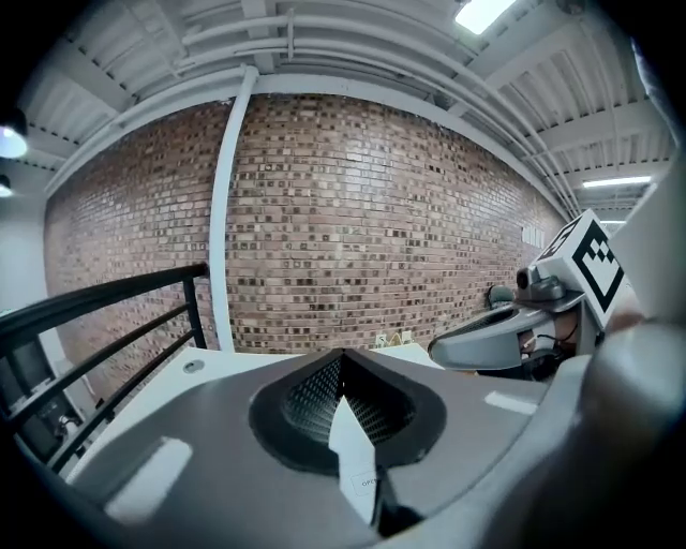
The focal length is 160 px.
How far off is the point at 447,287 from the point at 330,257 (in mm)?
1084

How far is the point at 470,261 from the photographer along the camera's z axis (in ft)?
4.411

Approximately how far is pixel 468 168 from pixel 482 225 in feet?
1.965

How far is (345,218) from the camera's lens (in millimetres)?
1073

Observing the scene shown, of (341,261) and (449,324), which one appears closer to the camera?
(341,261)

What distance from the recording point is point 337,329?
1.165 metres

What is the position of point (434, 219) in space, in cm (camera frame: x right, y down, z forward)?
(74.7, -43.1, 120.9)

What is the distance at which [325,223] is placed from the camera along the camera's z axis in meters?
1.052

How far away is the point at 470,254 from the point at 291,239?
5.243ft

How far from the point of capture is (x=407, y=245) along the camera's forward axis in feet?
3.899

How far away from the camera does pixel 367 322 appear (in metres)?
1.204

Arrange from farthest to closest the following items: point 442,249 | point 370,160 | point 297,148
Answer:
point 442,249 > point 370,160 > point 297,148

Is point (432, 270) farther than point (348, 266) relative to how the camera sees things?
Yes

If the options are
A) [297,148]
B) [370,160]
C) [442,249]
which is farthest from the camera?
[442,249]

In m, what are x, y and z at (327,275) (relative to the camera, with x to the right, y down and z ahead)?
(-0.118, 0.027, 1.098)

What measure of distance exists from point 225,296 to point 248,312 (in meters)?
0.216

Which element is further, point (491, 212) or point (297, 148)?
point (491, 212)

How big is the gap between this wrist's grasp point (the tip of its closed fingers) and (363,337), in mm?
1212

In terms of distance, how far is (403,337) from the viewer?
4.243 ft

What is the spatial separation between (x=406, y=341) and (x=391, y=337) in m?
0.171

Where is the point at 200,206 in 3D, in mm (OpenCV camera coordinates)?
(-1005, -453, 865)

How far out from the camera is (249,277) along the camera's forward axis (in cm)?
99.7

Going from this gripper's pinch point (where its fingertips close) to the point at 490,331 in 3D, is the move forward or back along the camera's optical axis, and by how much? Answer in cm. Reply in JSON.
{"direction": "back", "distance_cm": 2.5}

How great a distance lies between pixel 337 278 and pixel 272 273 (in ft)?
1.437

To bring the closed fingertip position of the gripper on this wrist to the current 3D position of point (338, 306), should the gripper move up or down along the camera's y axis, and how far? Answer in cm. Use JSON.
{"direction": "down", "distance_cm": 19.9}

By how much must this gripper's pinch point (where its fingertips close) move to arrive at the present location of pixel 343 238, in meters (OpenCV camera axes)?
(-0.016, -0.276, 0.978)

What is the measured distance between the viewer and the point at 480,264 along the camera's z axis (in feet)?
4.544
